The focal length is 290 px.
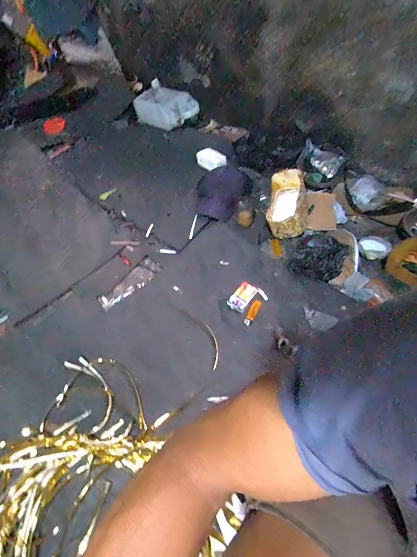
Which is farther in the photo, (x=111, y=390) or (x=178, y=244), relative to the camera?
(x=178, y=244)

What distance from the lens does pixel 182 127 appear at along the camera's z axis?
1241mm

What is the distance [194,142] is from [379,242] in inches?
31.45

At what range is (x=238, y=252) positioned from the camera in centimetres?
96.5

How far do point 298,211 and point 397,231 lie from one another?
337 millimetres

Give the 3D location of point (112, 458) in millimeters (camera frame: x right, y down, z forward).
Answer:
(-209, 390, 641)

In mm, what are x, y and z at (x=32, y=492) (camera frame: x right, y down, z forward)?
(-357, 432, 596)

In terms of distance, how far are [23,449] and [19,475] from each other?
4.8 cm

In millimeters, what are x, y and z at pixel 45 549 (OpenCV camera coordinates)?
(-308, 512, 557)

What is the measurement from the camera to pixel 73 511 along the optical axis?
1.947 ft

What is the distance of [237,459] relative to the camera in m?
0.226

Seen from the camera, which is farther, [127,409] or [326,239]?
[326,239]

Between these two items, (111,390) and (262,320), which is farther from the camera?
(262,320)

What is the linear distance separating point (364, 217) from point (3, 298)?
45.20 inches

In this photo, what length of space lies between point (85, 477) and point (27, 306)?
1.719 feet

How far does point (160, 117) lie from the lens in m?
1.261

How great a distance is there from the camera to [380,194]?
922 mm

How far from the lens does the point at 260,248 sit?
94.2 cm

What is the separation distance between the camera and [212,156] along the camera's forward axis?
1.108 m

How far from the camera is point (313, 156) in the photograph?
971mm

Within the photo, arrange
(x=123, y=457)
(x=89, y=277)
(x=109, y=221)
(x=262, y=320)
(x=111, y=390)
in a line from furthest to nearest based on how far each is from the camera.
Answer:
1. (x=109, y=221)
2. (x=89, y=277)
3. (x=262, y=320)
4. (x=111, y=390)
5. (x=123, y=457)

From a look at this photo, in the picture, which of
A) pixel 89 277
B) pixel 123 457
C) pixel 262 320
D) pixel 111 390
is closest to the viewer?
pixel 123 457

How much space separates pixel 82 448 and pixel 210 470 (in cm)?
53.8
